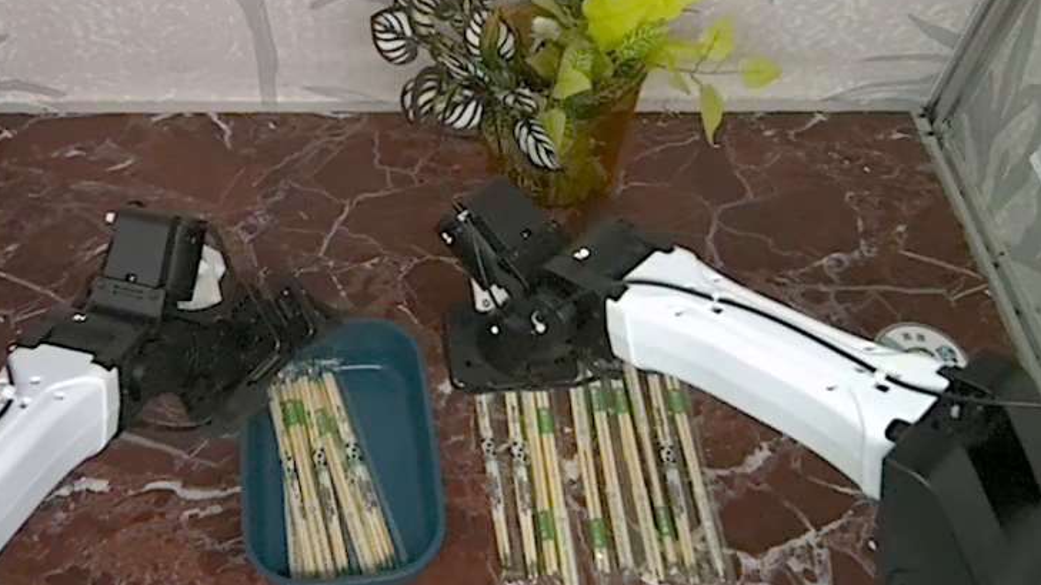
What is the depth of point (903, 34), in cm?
119.8
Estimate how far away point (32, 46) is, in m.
1.198
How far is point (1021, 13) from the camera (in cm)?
112.4
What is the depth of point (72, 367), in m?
0.603
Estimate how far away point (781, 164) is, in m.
1.188
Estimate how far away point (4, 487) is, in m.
0.522
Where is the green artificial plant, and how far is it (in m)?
(600, 16), 0.979 m
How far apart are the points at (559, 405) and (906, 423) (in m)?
0.503
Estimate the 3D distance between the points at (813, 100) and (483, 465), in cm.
65.0
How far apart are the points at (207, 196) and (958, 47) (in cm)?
86.4
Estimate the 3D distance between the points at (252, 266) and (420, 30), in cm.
30.3
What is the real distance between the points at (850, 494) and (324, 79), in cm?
70.7
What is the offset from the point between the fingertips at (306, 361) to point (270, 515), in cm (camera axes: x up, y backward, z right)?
-14.0, -3.9, -3.4
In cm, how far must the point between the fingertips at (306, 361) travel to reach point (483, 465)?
19.8
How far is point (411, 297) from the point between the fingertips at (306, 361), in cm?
21.6
